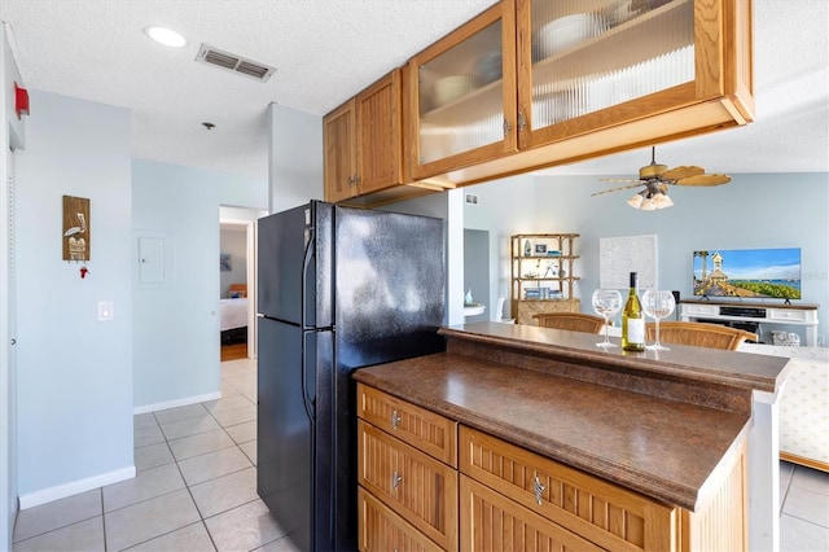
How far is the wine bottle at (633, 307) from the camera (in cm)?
160.9
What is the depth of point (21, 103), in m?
2.035
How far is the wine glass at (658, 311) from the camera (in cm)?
161.5
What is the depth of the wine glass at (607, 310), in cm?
175.5
